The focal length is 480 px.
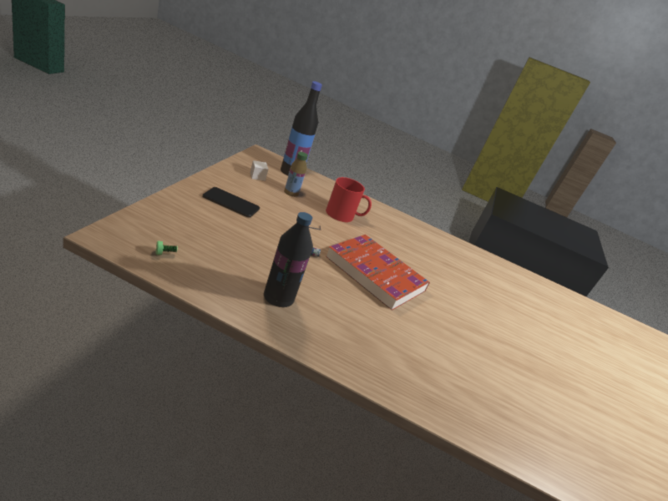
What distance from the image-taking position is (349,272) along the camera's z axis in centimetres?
120.2

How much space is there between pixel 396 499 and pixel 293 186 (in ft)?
3.268

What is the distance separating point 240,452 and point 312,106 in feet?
3.472

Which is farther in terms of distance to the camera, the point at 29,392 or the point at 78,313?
the point at 78,313

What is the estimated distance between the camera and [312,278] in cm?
114.6

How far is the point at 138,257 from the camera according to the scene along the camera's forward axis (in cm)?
101.5

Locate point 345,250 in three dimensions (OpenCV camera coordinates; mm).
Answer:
(29, -1, 1236)

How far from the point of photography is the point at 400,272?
1229mm

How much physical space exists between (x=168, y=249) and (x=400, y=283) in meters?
0.550

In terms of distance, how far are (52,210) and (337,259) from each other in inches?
59.16

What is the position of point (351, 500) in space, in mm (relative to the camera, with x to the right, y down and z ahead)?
(53, 734, 1411)

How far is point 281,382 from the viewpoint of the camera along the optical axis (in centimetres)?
169.1

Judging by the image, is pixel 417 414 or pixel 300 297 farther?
pixel 300 297

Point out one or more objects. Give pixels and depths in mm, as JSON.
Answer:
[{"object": "phone", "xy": [231, 202], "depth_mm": 1301}, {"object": "book", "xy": [377, 270], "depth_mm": 1203}, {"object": "block", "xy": [259, 170], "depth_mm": 1456}, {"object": "mug", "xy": [346, 199], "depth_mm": 1381}]

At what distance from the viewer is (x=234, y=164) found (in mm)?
1513

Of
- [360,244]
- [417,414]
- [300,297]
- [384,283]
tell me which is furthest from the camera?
[360,244]

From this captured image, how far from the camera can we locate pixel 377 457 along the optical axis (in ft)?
5.116

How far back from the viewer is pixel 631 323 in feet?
4.804
